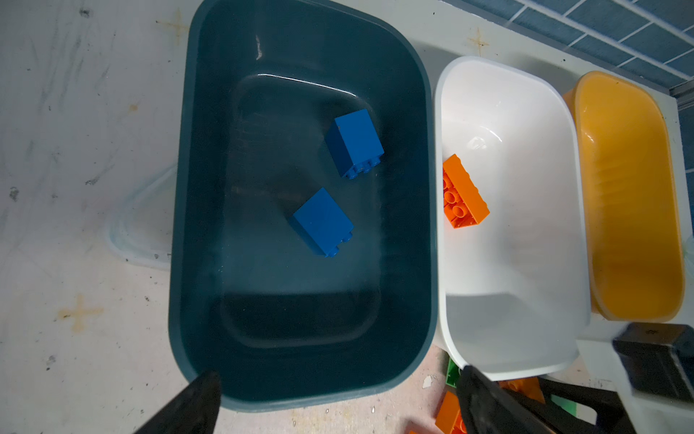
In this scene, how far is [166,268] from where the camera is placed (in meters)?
0.18

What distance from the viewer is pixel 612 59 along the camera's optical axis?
1.334 feet

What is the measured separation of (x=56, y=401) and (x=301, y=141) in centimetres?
24.2

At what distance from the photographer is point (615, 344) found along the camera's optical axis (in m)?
0.14

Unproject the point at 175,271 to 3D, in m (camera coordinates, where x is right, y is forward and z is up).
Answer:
(-0.084, 0.126, -0.017)

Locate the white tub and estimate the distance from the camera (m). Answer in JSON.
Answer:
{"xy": [526, 263], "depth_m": 0.261}

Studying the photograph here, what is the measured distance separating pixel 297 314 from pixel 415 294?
0.10 meters

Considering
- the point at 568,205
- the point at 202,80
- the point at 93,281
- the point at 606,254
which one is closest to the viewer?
the point at 202,80

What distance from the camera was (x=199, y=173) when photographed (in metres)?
0.15

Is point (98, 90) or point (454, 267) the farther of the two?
point (454, 267)

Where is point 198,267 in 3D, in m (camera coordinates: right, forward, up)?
(-0.087, 0.152, -0.018)

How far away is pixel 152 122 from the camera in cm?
18.9

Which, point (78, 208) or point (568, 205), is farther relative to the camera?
point (568, 205)

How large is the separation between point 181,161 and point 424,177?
0.16 metres

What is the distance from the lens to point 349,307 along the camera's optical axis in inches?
8.53

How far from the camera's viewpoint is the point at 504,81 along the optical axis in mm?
225

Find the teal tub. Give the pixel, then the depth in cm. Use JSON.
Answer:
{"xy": [180, 225], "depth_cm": 12.9}

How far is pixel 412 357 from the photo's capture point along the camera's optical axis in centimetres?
16.5

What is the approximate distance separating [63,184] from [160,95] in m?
0.09
